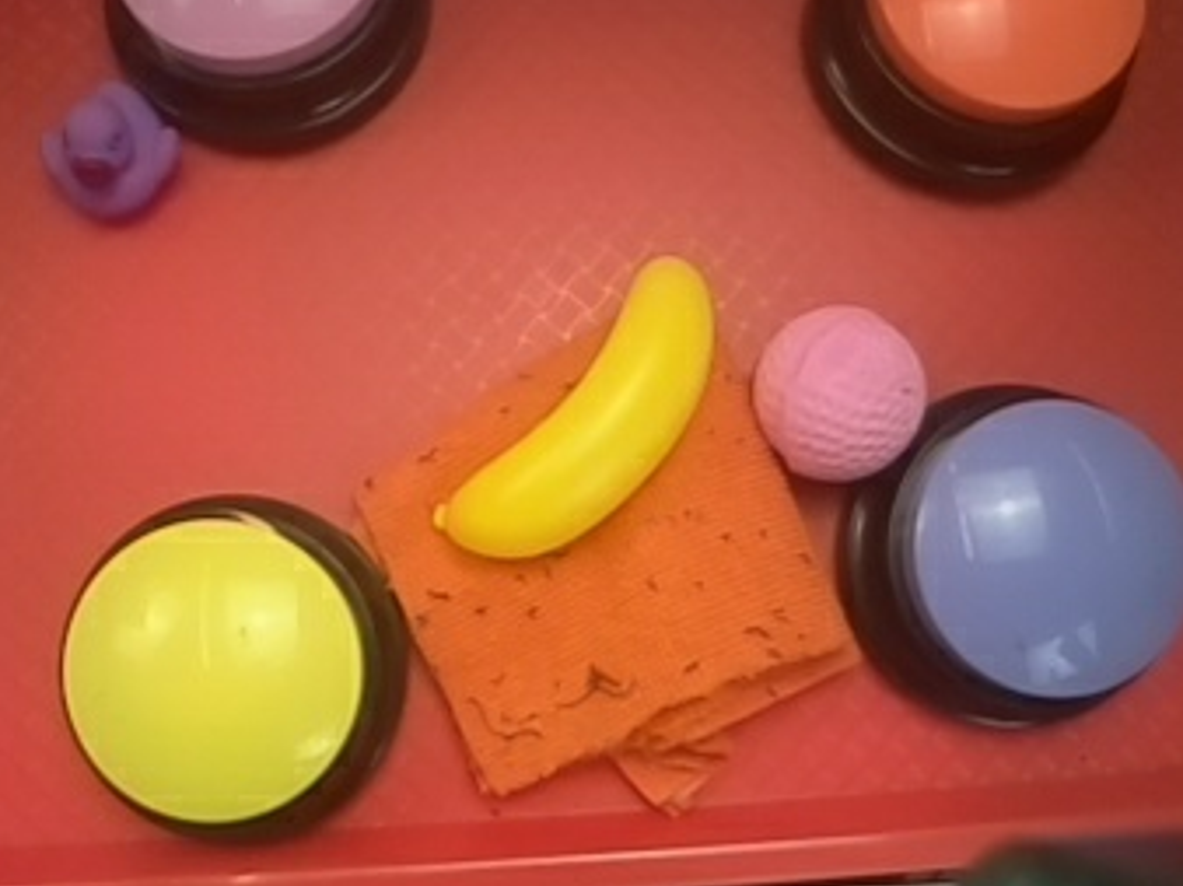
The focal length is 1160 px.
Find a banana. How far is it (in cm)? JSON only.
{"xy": [589, 414], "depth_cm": 27.1}
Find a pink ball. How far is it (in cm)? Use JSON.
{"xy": [838, 393], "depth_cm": 27.1}
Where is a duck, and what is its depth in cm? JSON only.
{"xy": [103, 152], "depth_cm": 28.9}
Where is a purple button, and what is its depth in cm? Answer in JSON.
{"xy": [1051, 555], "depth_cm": 26.9}
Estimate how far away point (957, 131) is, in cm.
29.4
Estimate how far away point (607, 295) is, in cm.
30.3
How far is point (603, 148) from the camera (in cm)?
30.7
